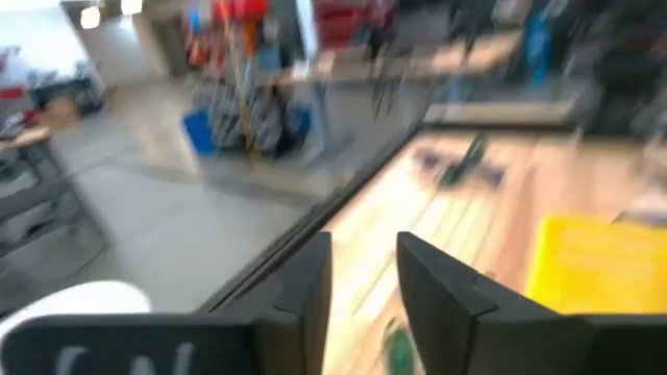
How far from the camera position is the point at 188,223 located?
2466 millimetres

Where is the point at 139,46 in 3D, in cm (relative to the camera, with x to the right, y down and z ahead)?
(-283.1, -207.4, 479.4)

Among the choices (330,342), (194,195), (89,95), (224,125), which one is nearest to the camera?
(330,342)

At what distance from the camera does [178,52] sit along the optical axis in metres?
4.65

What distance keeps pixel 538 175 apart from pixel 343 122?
341.6 centimetres

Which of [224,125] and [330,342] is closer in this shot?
[330,342]

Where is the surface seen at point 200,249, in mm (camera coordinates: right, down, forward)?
(-863, 373, 2137)

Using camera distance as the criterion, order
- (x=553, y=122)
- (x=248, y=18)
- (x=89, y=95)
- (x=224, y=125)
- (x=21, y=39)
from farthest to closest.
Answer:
1. (x=89, y=95)
2. (x=21, y=39)
3. (x=224, y=125)
4. (x=248, y=18)
5. (x=553, y=122)

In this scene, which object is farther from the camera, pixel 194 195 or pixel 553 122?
pixel 194 195

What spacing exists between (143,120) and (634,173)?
594.2cm

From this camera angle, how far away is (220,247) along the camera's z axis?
6.947 ft

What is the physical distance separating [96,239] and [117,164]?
1871 millimetres

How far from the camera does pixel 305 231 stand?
19.68 inches

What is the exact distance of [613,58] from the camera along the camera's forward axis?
539 millimetres

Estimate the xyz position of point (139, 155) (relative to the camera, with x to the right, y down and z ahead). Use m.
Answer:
(-2.423, -0.431, 4.116)

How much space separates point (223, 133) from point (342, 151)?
4.106 ft

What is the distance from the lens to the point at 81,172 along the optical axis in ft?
13.02

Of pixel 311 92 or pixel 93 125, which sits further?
pixel 93 125

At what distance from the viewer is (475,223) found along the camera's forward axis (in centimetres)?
46.2

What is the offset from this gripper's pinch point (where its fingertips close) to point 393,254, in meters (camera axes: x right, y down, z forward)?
(0.064, 0.064, 0.329)

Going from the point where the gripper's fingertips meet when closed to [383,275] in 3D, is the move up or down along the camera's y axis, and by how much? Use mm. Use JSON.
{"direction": "down", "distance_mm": 83}

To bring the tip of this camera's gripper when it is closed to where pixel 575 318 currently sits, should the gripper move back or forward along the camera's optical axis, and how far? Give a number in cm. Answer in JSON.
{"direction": "back", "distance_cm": 7.1}

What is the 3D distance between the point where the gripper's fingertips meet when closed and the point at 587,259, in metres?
0.35

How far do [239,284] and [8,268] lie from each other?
2.88 meters

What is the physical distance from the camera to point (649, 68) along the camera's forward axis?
1.706 ft

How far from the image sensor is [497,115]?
0.76m

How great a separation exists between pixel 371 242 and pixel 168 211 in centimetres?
264.4
